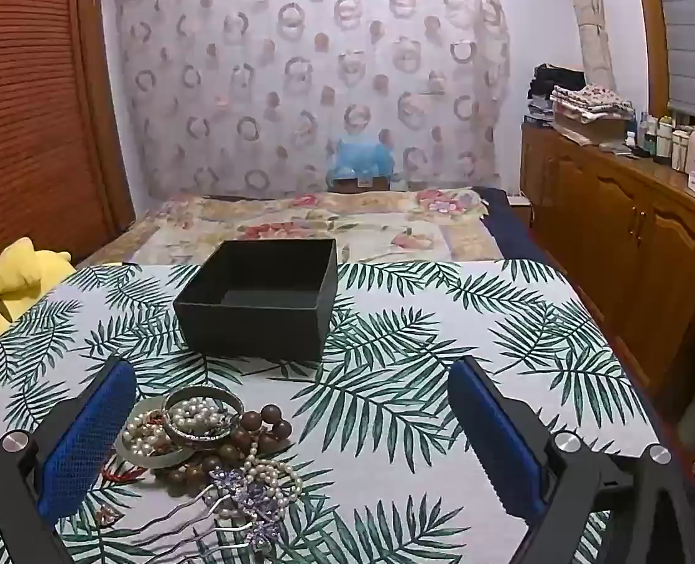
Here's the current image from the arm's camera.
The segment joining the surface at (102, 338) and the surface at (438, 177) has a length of 81.7 inches.
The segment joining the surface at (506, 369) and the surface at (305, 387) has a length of 6.6 inches.
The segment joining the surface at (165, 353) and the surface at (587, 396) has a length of 15.0 inches.
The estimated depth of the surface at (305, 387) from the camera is 11.8 inches.
